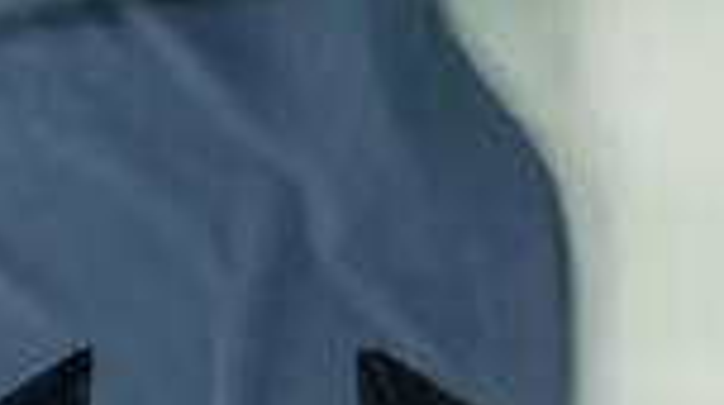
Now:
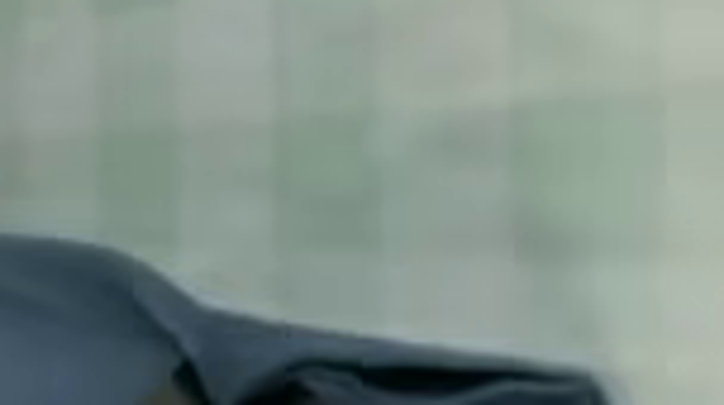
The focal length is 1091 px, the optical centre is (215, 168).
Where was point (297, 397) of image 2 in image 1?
on the gripper
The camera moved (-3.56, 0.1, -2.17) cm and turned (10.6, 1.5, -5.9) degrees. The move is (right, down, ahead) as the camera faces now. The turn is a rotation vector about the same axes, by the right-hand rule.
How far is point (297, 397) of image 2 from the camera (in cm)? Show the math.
Match in image 1: it moves with the camera, so can't triangulate
Depth by eye ≈ 17.0 cm
